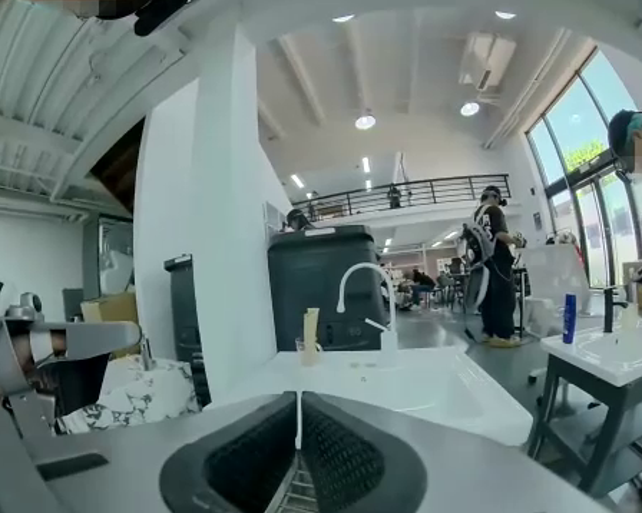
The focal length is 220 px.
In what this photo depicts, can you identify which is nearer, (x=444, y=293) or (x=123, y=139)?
(x=123, y=139)

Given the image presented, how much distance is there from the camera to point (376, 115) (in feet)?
18.162

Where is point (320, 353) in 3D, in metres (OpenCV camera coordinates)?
(0.002, 0.376, 0.789)

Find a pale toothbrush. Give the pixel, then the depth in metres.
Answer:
(313, 325), 0.731 metres

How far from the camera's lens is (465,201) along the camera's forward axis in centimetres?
518.7

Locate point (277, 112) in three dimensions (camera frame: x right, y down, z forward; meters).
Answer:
(-1.097, -3.940, 5.365)

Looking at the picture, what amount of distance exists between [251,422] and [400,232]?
20.828ft

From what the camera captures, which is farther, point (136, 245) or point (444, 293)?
point (444, 293)

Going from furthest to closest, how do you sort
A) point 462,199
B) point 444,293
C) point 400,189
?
point 400,189
point 462,199
point 444,293

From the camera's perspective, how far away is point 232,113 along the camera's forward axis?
797 mm

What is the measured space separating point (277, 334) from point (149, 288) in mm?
1001

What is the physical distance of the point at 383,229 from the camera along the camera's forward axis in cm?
603.0

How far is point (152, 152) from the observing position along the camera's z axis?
1331mm

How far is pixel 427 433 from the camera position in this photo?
2.27 inches

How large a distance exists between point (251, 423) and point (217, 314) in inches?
29.40

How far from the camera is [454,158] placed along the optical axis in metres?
5.368

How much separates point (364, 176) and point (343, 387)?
20.630 feet

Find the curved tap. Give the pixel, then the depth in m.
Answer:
[390,338], 0.675 m

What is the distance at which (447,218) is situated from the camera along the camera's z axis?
17.343ft
